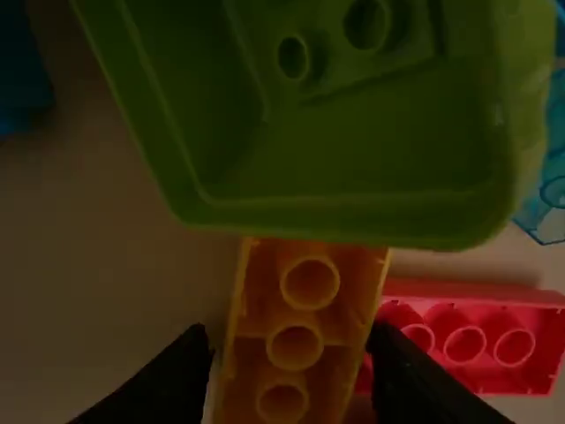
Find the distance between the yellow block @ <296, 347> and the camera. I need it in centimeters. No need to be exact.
8 centimeters from the camera.
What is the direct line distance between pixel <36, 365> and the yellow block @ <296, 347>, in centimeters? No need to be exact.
Looks like 8 centimeters.
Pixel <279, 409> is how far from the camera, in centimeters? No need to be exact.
I'd say 9 centimeters.
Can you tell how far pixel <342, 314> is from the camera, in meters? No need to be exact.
About 0.08 meters.
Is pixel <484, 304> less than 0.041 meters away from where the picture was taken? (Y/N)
N.
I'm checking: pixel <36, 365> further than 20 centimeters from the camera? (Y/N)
N.
